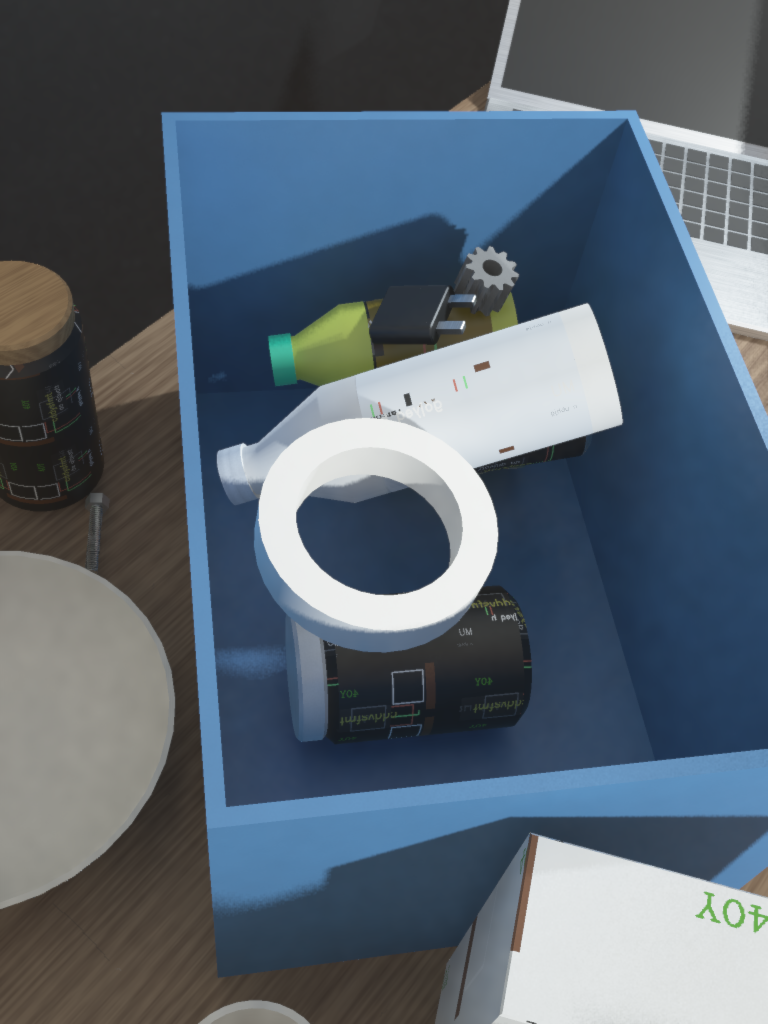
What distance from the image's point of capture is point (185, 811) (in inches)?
23.68

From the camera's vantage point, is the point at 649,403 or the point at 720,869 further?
the point at 649,403

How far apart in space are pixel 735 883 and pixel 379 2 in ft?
3.179

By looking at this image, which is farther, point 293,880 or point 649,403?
point 649,403

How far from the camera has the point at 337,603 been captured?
47.9 centimetres

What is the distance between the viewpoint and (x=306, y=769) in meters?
0.619

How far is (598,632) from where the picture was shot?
688 mm

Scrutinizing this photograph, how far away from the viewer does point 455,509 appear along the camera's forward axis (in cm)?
52.0

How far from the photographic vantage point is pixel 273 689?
644 millimetres

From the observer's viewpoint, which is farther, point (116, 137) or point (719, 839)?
point (116, 137)

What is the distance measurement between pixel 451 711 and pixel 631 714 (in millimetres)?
130

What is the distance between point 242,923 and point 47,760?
179 mm

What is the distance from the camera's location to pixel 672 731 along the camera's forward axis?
0.617m

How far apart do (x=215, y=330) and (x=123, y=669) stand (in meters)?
0.226

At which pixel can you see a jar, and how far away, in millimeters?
(414, 680), 579 millimeters

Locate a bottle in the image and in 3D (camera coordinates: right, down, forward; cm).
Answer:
(457,402), at (3.6, -5.3, 54.5)

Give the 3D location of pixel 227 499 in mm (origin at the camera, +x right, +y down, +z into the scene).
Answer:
(-99, -8, 714)

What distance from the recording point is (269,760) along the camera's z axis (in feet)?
2.032

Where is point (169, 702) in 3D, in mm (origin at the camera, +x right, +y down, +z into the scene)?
(-109, 97, 575)
